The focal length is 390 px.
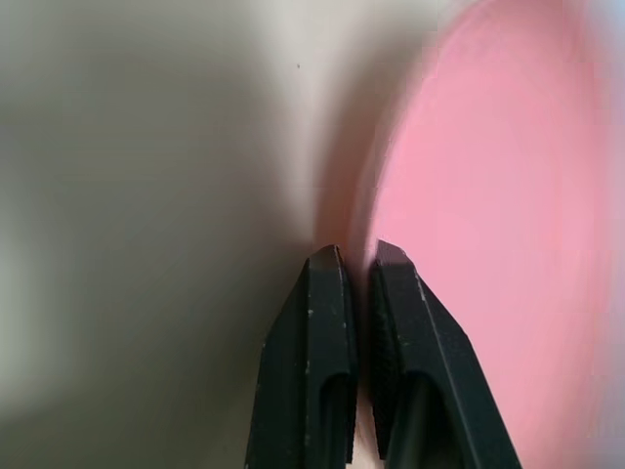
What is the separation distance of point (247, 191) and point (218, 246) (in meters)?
0.015

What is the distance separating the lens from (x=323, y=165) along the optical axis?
10.6cm

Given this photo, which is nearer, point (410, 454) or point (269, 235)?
point (410, 454)

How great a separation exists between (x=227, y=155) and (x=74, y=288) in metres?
0.041

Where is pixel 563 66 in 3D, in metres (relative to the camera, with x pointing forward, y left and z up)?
(0.149, -0.100, 0.066)

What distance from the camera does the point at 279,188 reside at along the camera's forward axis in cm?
9.7

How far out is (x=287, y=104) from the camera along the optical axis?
101 mm

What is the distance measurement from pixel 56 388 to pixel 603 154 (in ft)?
0.758

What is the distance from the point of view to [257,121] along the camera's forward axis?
0.306ft

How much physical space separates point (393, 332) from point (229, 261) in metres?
0.041

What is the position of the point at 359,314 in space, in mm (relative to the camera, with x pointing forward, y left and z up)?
(77, -10, -16)

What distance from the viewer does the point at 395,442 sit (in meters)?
0.066

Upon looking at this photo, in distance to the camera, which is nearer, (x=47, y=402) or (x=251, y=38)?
(x=47, y=402)

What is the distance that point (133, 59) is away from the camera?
75 mm

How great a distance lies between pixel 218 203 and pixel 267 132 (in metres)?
0.023

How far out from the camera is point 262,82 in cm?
9.6

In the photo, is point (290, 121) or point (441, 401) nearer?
point (441, 401)

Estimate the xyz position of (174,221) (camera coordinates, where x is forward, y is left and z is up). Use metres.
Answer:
(0.081, 0.028, 0.003)

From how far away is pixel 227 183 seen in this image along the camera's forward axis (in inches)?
3.45

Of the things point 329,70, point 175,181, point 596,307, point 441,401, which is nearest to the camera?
point 441,401

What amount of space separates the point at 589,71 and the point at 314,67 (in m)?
0.126

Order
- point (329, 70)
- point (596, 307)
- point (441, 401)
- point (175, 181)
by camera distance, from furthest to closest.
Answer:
point (596, 307), point (329, 70), point (175, 181), point (441, 401)

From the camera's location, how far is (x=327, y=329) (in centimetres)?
6.4
